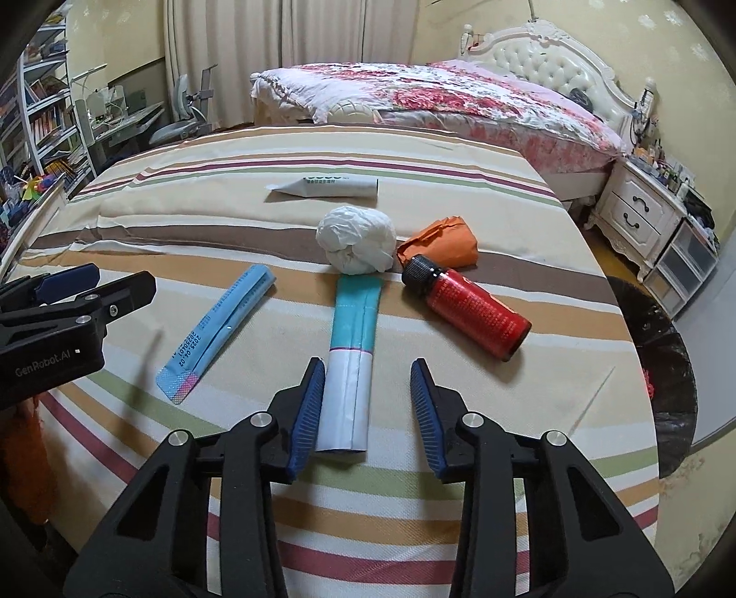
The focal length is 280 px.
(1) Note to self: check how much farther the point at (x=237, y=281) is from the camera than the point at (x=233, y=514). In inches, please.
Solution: I'd say 4.1 inches.
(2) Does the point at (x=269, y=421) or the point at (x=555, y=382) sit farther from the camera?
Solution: Probably the point at (x=555, y=382).
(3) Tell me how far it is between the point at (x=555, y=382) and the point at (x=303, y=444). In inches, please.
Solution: About 5.0 inches apart.
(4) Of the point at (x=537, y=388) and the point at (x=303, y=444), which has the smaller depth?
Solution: The point at (x=303, y=444).
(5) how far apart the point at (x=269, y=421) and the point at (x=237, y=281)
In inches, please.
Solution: It's about 3.7 inches.
